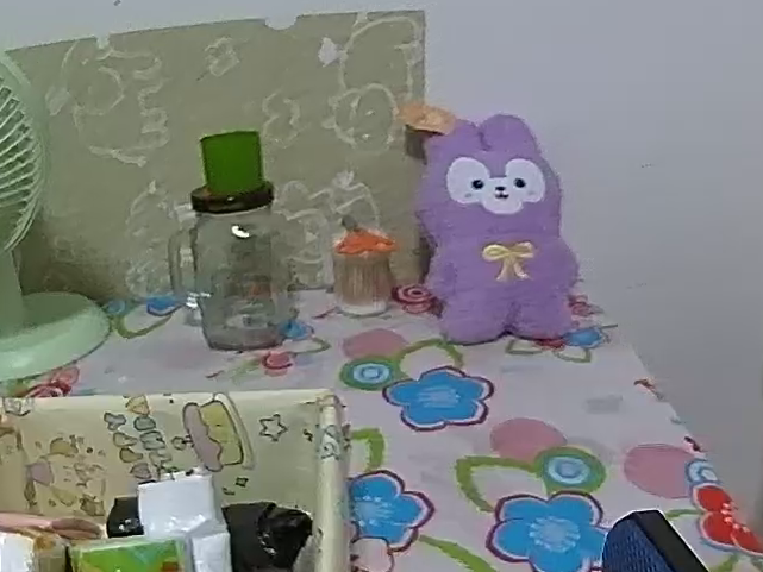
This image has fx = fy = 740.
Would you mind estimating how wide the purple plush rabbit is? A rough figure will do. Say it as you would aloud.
one hundred nineteen millimetres

